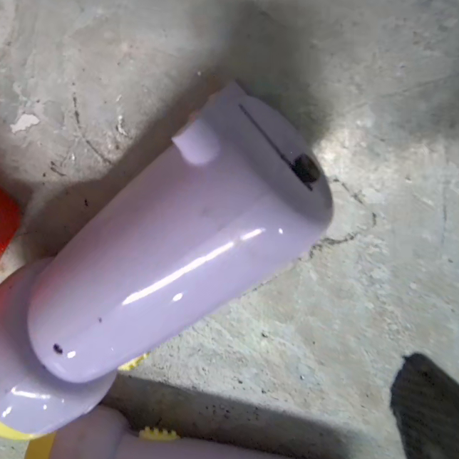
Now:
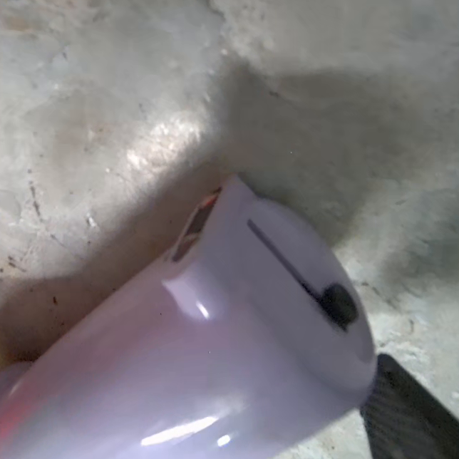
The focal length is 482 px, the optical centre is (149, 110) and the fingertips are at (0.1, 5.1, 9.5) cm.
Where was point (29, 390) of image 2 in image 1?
[64, 259]
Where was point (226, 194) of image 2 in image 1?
[224, 90]
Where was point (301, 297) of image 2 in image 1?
[278, 161]
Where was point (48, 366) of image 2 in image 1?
[79, 240]
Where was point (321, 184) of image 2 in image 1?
[300, 90]
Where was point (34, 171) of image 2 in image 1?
[77, 83]
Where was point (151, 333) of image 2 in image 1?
[164, 185]
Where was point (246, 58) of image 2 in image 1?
out of view
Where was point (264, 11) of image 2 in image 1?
out of view
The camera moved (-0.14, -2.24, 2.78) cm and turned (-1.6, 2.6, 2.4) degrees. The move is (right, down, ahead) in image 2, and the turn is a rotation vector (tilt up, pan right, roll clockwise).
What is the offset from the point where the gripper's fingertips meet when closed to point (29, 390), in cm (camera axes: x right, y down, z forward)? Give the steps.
Match in image 1: (64, 259)
Lens distortion: small
Without the rotation = (64, 259) rotated by (1.6, -2.6, -2.4) degrees = (48, 249)
Shift in y = 249 − 390 = -141 px
Pixels from centre = 249 − 110 = 139 px
Depth = (focal length × move down − pixels from centre × move ahead) ÷ shift = (482 × (-2.24) − 139 × 2.78) ÷ (-141) = (-1079.68 − 386.42) ÷ (-141) = -1466.1 ÷ (-141) = 10.4 cm
Right of the camera ≈ -2.6 cm
Down from the camera ≈ 5.7 cm
Offset = (right, down, depth) − fingertips = (-2.6, 5.7, 10.4) − (0.1, 5.1, 9.5) = (-2.7, 0.6, 0.9) cm
Between the fingers? maybe
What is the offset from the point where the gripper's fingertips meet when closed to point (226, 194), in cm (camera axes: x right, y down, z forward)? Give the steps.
Match in image 1: (224, 90)
Lens distortion: small
Without the rotation = (224, 90) rotated by (1.6, -2.6, -2.4) degrees = (201, 74)
Shift in y = 74 − 194 = -120 px
Pixels from centre = 74 − 110 = -36 px
Depth = (focal length × move down − pixels from centre × move ahead) ÷ shift = (482 × (-2.24) − (-36) × 2.78) ÷ (-120) = (-1079.68 − (-100.08)) ÷ (-120) = -979.6 ÷ (-120) = 8.2 cm
Right of the camera = (x − centre x) × depth ÷ focal length = (226 − 149) × 8.2 ÷ 482 = 1.3 cm
Down from the camera = (y − centre y) × depth ÷ focal length = (194 − 110) × 8.2 ÷ 482 = 1.4 cm
Offset = (right, down, depth) − fingertips = (1.3, 1.4, 8.2) − (0.1, 5.1, 9.5) = (1.2, -3.7, -1.3) cm
Between the fingers? no
